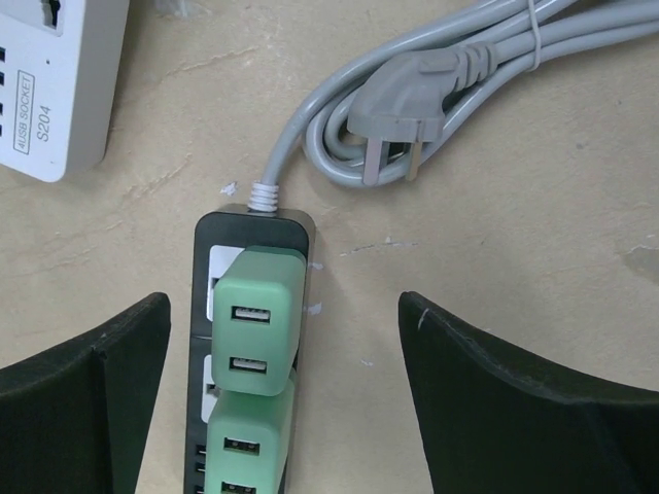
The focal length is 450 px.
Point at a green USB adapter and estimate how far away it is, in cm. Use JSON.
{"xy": [259, 287], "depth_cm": 14.1}
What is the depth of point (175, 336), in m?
0.23
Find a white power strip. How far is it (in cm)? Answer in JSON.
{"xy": [41, 45], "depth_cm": 16.9}
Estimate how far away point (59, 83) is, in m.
0.17
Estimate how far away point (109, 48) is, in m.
0.18
